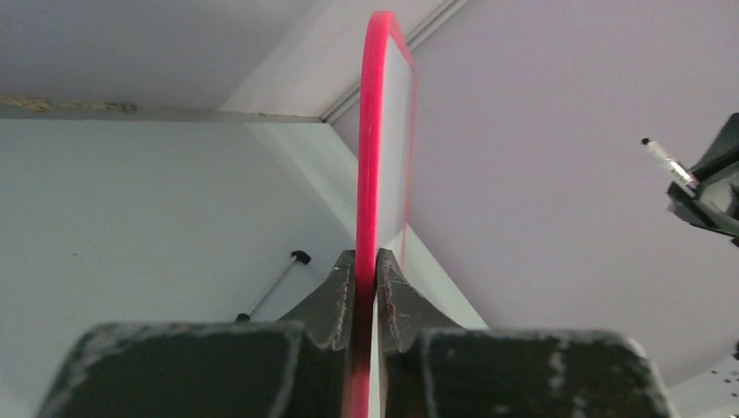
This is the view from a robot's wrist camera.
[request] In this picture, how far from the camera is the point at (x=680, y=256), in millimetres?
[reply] 796
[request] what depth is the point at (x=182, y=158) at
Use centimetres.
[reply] 38.7
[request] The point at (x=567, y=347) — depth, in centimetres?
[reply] 3.4
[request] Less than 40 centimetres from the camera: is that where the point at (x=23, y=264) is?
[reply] yes
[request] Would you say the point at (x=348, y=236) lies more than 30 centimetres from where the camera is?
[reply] yes
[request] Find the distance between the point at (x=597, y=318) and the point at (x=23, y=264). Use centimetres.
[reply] 99.8
